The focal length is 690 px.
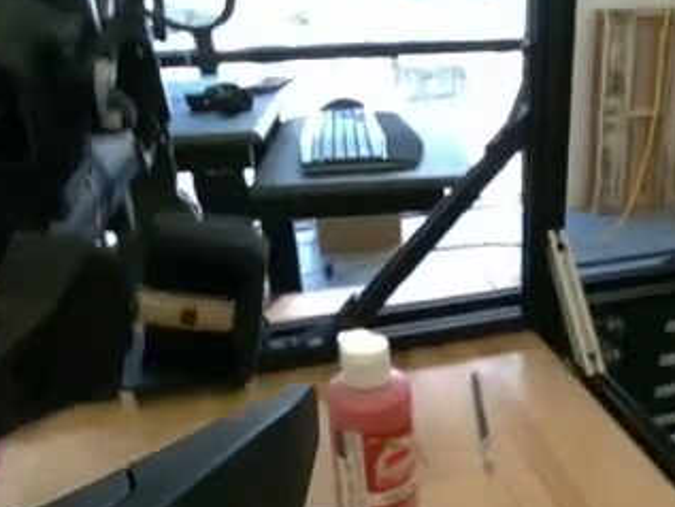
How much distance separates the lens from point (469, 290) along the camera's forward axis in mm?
777

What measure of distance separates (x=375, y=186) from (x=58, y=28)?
835mm

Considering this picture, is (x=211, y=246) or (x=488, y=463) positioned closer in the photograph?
(x=211, y=246)

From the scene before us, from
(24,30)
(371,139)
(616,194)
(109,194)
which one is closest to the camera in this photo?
(24,30)

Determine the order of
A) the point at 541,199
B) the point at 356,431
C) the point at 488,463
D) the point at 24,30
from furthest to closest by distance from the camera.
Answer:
the point at 541,199
the point at 488,463
the point at 356,431
the point at 24,30

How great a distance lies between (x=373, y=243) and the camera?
326.8 centimetres

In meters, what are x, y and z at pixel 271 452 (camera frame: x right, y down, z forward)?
(-0.008, 0.026, 0.090)

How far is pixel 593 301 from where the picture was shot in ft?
2.398

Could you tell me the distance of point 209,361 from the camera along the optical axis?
25.4 cm

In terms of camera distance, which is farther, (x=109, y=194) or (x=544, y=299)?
(x=544, y=299)

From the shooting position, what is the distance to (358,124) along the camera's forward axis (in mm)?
1349

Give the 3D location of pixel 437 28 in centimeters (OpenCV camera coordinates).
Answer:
(48.9, -107.6, 334.3)

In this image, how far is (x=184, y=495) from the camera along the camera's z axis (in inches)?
2.82

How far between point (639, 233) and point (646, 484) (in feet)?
9.750

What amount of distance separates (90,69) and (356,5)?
10.694 ft

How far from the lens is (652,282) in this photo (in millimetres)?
749

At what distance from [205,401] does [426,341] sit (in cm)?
22.3

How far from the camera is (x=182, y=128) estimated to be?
1.091 meters

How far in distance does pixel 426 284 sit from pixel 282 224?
13.89 inches

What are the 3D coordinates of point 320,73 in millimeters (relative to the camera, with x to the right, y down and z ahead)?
(-64, -865, 3467)

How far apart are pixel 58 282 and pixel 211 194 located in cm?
87.4

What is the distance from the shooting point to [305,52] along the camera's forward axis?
11.155 ft

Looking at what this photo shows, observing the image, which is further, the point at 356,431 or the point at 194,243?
the point at 356,431
